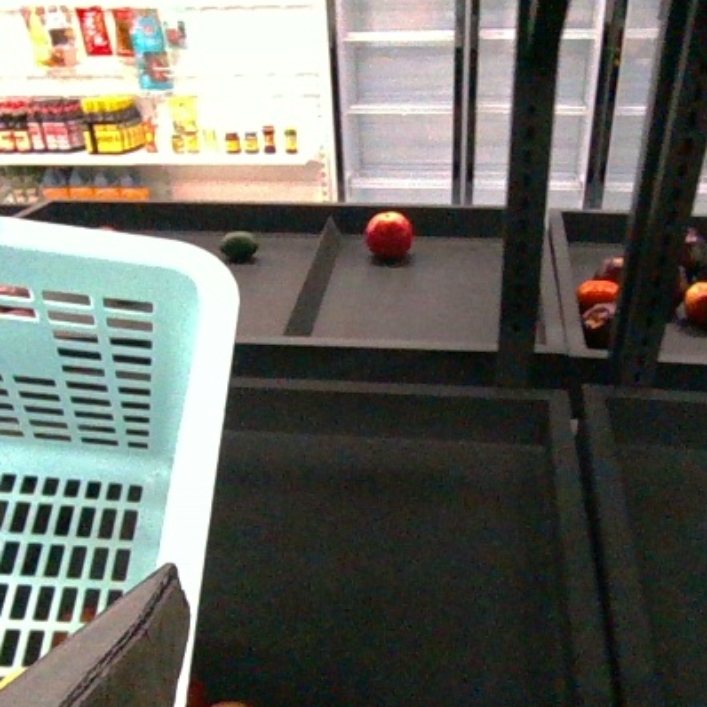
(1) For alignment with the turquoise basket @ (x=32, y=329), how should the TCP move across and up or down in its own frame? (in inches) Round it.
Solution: Go 8 inches left and 3 inches down.
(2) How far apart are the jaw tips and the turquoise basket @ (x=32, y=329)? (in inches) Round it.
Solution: About 14 inches from the turquoise basket @ (x=32, y=329).
